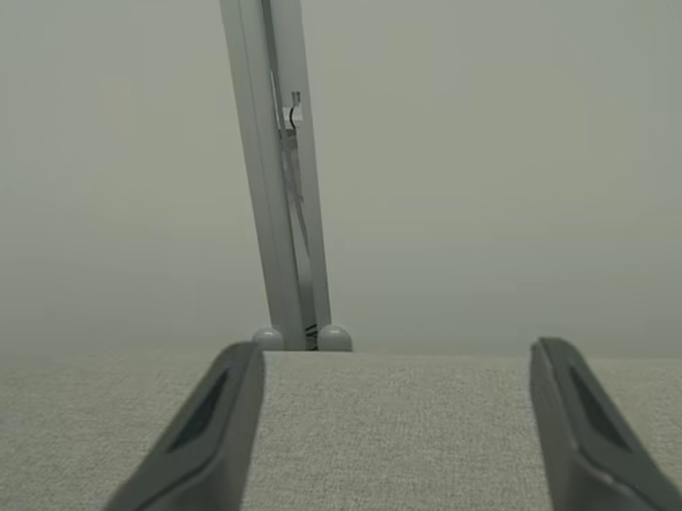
Distance of the spot at pixel (622, 264) from the lens, in mm? A rough figure will do. Its depth is about 655 millimeters.
Given the spot at pixel (55, 189) and the spot at pixel (371, 416), return the one closer to the camera. That's the spot at pixel (371, 416).
From the spot at pixel (117, 204), how far is the spot at pixel (622, 264), in mm? A rough figure will do. They're about 542 millimeters apart.
distance from camera to the spot at pixel (117, 204), in mm? A rough figure will do. 748 millimeters from the camera.
What's the camera depth reading for the spot at pixel (501, 417), in mm? A rough figure will do. Depth: 355 millimeters.
